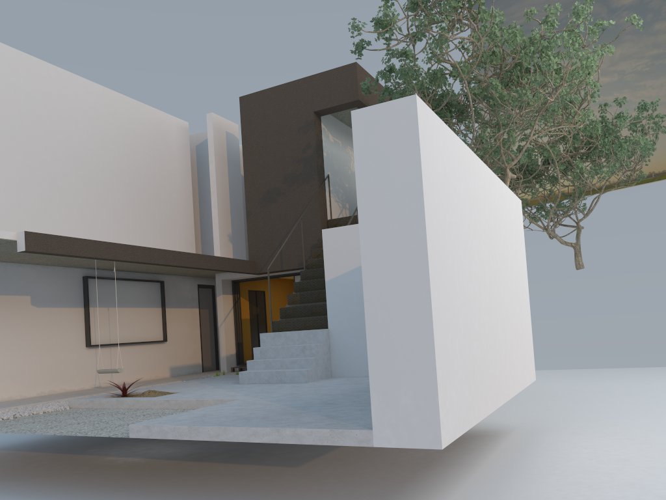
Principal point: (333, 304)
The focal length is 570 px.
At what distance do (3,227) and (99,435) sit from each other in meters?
5.55

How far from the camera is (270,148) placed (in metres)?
11.8

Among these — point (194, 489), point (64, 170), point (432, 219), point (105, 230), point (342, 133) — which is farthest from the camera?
point (342, 133)

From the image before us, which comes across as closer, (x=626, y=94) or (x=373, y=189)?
(x=373, y=189)

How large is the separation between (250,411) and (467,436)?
3.24 meters

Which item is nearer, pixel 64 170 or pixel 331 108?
pixel 64 170

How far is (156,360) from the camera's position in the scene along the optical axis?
39.0 feet

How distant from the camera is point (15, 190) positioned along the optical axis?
941 centimetres

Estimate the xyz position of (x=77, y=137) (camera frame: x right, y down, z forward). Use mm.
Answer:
(-4706, -3073, 10558)

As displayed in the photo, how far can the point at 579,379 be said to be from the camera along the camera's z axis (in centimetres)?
1278

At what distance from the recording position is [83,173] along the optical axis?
10.6 m

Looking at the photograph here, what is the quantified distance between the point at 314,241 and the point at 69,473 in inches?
244

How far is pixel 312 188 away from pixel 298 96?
1.90 meters

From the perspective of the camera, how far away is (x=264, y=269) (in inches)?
464

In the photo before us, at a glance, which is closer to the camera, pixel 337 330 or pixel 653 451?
pixel 653 451

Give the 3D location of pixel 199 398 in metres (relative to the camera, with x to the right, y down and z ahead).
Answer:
(-1.60, 1.12, 6.89)

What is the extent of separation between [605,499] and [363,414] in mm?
1990

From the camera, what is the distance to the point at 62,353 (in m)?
9.94

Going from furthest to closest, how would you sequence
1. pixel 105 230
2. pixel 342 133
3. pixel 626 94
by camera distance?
pixel 626 94 > pixel 342 133 > pixel 105 230

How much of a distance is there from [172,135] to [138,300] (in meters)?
3.93

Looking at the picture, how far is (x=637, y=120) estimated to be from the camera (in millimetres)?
13711

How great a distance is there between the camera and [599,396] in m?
10.1

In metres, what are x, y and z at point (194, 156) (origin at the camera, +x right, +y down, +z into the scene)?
(-3.42, -3.63, 14.13)
